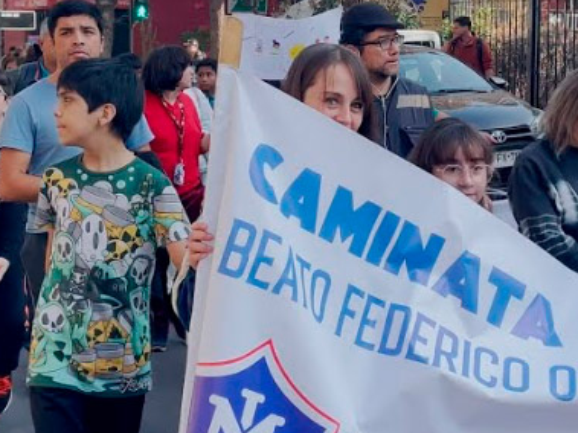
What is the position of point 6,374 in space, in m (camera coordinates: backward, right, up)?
(-7.46, -1.23, -0.69)

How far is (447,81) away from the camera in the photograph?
1774 cm

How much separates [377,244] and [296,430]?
1.50 feet

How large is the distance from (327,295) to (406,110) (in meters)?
2.90

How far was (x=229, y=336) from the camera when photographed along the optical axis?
3807 millimetres

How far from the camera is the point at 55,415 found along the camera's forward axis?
4871 millimetres

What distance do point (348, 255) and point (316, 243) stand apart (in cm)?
8

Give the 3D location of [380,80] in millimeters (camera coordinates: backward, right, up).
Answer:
(-6651, 353, 527)

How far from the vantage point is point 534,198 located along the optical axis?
5.09 meters

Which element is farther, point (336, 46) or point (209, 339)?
point (336, 46)

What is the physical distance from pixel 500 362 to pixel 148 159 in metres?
2.96

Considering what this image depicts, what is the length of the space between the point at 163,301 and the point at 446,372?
13.6 feet

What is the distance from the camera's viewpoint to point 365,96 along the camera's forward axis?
5.18 metres

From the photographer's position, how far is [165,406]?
8087mm

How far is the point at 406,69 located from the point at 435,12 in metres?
21.9

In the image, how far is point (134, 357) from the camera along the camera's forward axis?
491 cm

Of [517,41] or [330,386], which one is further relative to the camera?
[517,41]

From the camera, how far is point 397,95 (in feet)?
22.0

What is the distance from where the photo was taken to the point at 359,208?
388 cm

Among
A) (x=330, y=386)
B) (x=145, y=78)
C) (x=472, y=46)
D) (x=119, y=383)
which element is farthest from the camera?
(x=472, y=46)

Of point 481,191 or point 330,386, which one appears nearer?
point 330,386

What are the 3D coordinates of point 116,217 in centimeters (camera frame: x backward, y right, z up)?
(-486, -49, 0)

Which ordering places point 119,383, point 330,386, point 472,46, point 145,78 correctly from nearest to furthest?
point 330,386 < point 119,383 < point 145,78 < point 472,46
